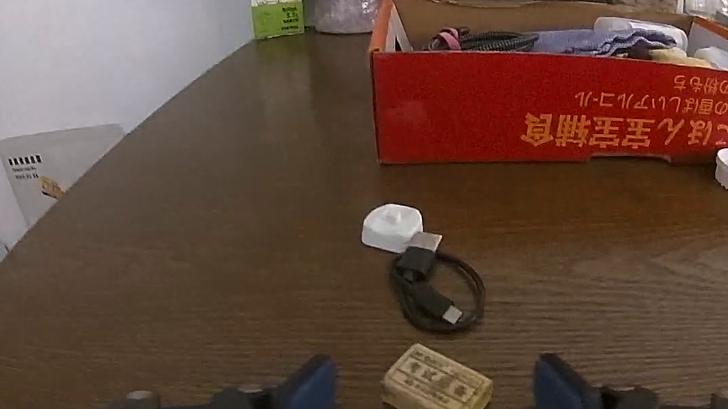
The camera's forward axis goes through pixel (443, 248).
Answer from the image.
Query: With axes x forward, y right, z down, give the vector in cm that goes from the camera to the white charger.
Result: [23.3, -2.0, -0.5]
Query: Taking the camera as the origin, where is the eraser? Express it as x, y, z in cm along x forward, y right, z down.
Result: [15.3, 0.0, 5.0]
